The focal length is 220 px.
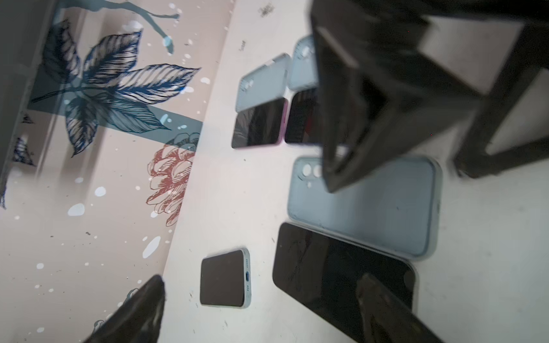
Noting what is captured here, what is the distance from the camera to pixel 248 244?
338mm

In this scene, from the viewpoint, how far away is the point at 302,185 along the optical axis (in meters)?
0.276

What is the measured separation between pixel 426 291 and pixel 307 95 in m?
0.221

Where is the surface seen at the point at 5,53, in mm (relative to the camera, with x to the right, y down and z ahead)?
(-403, -165, 292)

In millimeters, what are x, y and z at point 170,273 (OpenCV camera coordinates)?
(-283, 256, 582)

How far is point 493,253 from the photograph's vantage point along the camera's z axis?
14.6 cm

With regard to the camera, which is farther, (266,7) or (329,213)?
(266,7)

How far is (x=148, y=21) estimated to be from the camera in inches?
20.68

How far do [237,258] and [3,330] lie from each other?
595 millimetres

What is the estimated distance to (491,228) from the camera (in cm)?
14.8

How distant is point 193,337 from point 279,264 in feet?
0.939

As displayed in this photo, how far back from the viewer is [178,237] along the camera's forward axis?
0.588 metres

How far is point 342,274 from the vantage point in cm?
20.9

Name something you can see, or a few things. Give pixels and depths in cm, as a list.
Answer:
- empty light blue phone case (370, 202): 20.9 cm
- black phone (336, 274): 21.3 cm

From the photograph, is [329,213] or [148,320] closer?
[148,320]

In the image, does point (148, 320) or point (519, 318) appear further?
point (519, 318)

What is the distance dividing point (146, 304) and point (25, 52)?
0.467m

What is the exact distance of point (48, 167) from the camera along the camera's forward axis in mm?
462
